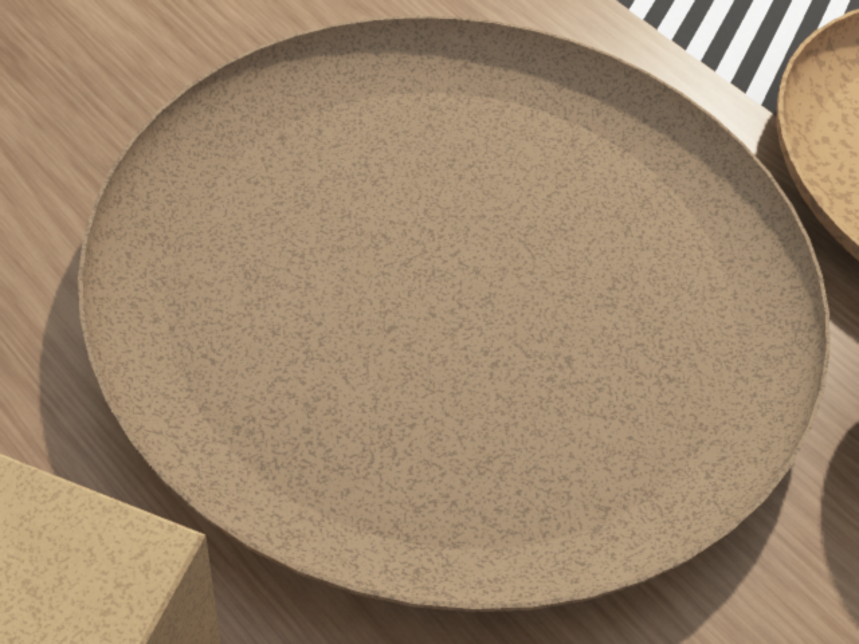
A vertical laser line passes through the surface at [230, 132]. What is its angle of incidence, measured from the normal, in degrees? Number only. 21
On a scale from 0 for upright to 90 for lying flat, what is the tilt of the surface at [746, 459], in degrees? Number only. 65
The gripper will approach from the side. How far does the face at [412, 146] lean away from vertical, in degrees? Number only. 90
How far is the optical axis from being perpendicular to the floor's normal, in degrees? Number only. 53
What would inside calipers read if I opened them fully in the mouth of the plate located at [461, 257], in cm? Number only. 24.4
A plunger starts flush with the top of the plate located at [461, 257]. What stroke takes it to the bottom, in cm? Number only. 1.7
